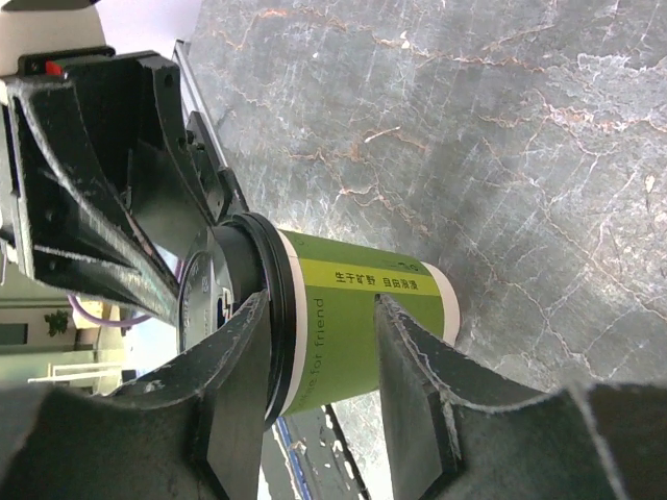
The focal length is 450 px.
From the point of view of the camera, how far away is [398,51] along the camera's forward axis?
0.894ft

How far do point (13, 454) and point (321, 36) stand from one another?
1.204 feet

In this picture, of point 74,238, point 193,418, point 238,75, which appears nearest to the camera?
point 193,418

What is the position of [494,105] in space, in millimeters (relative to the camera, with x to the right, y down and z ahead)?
(76, -68, 213)

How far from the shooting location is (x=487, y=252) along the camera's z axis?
0.21 metres

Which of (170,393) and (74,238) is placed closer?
(170,393)

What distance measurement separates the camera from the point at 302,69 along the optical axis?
1.223 feet

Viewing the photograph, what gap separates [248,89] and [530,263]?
36.8cm

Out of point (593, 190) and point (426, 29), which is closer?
point (593, 190)

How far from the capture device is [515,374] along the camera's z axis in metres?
0.20

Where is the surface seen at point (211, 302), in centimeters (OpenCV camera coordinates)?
(-4.8, 2.1, 17.7)

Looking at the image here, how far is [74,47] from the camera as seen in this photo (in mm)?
199

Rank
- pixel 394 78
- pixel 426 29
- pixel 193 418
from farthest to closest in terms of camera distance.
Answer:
pixel 394 78, pixel 426 29, pixel 193 418

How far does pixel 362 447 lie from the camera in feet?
0.91

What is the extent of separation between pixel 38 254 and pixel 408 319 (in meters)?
0.18

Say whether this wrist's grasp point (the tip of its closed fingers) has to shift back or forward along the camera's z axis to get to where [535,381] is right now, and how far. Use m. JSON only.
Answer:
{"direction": "forward", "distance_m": 0.038}

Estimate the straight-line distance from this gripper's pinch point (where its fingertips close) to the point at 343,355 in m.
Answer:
0.03

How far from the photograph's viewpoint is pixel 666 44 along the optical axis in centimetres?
15.6

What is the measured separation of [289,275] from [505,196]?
110mm

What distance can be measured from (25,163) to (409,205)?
18.6 cm

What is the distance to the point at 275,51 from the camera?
0.42 m

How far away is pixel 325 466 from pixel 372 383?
15.4 cm

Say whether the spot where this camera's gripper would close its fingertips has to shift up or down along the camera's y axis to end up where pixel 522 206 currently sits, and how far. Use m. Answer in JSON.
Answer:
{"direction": "up", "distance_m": 0.036}

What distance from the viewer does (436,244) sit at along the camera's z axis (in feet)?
0.78

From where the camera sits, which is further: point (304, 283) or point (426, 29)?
point (426, 29)

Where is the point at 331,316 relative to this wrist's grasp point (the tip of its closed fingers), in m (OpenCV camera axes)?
(0.002, 0.007, 0.018)

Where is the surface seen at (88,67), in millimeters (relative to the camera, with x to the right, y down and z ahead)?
(-107, -79, 194)
